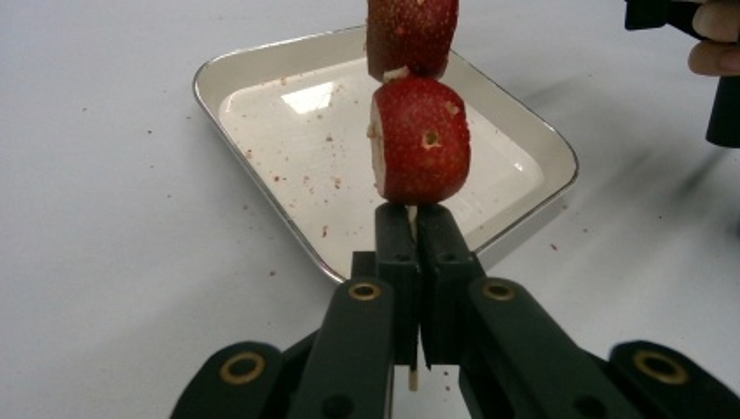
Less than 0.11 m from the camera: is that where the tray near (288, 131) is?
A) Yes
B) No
B
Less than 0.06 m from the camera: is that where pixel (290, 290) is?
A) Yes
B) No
B
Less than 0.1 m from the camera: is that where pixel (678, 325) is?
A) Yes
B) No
B
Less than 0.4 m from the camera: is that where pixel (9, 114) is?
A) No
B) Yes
B
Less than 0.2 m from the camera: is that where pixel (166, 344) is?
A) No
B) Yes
B
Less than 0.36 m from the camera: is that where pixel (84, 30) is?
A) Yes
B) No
A
